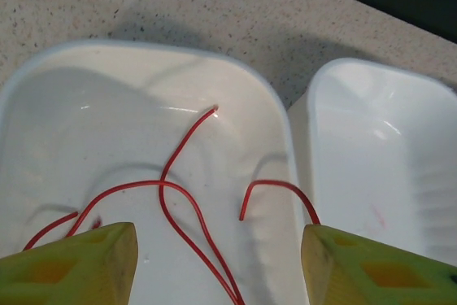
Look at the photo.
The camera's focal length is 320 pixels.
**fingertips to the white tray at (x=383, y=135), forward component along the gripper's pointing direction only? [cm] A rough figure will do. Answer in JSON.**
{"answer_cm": 20}

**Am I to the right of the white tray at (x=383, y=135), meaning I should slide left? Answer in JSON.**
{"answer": false}

